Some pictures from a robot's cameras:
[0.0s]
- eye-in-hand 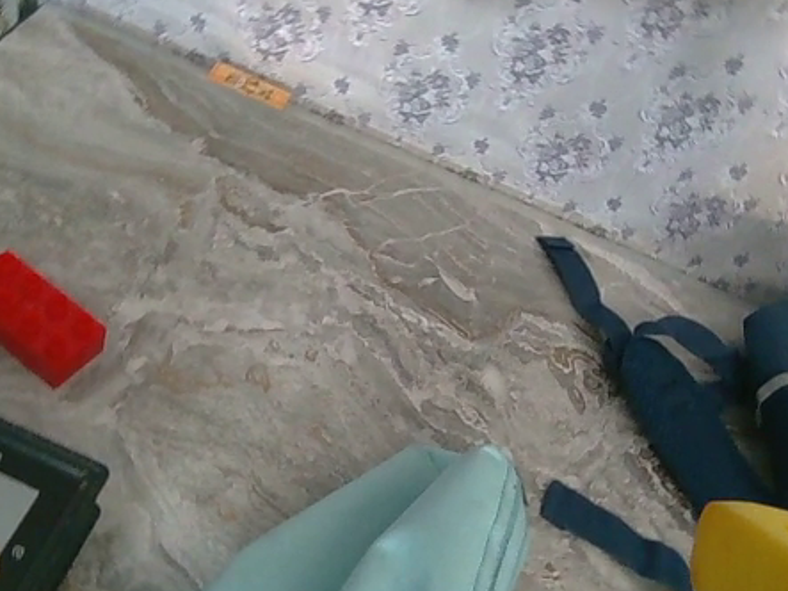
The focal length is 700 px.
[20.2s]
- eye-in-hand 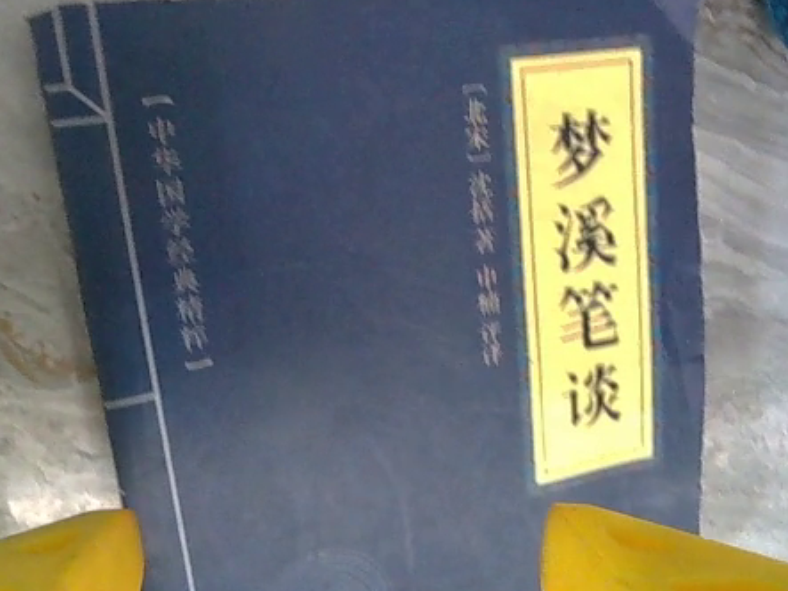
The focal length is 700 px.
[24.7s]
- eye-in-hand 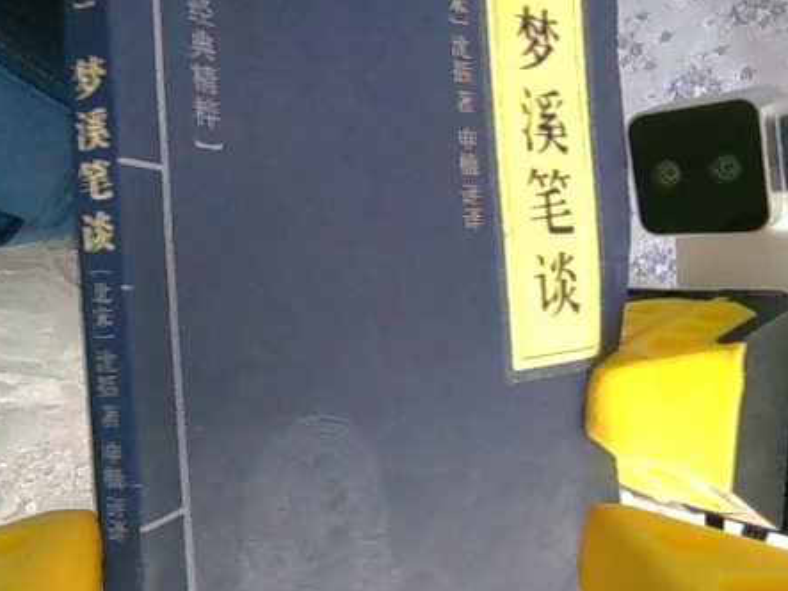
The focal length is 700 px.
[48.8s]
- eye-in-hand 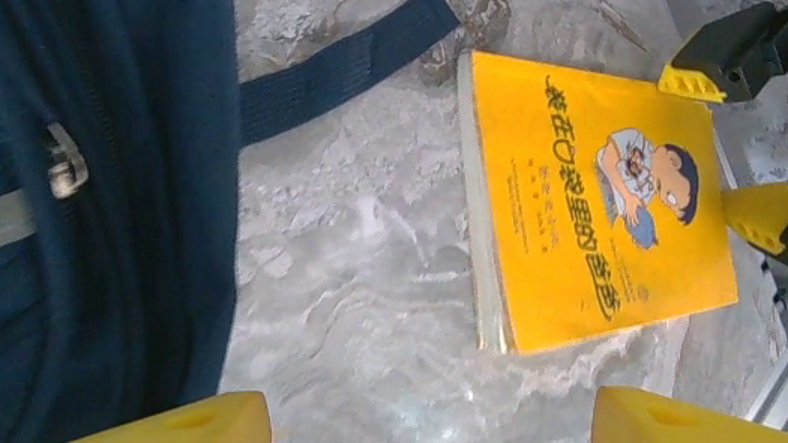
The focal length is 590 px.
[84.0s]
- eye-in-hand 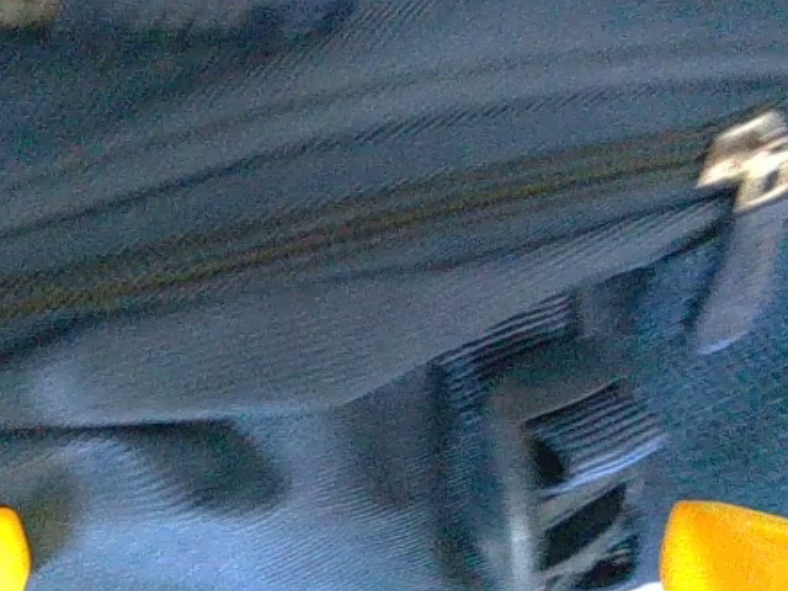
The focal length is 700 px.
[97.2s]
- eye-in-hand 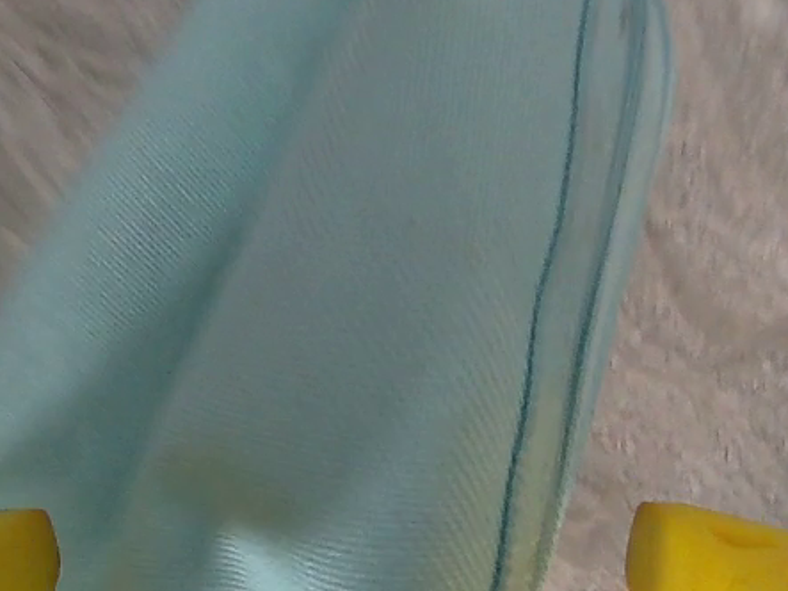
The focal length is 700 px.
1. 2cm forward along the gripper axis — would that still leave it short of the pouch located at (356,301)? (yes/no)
yes
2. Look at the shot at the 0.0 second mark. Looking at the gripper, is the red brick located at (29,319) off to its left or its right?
left
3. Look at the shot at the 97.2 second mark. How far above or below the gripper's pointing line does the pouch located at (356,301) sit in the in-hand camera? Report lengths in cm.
1.9 up
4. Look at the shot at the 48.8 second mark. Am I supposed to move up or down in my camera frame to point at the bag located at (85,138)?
up
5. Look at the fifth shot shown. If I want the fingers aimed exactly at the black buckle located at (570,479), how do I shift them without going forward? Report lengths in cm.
3.4 to the right, then 0.1 up
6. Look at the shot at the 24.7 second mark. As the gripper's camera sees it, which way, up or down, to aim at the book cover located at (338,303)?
up
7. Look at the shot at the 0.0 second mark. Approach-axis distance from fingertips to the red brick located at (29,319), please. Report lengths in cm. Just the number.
20.7
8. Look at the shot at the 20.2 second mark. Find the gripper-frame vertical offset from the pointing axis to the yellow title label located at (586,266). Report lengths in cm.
1.1 up
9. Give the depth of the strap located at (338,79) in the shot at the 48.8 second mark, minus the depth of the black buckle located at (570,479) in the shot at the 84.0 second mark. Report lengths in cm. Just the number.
14.7
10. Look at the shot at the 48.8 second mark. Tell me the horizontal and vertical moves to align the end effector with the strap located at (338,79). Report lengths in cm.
3.8 to the left, then 1.1 up
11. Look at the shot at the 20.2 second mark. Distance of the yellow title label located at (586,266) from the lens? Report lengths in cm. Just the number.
14.9
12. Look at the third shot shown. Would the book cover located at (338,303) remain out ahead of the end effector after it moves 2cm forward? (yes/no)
yes
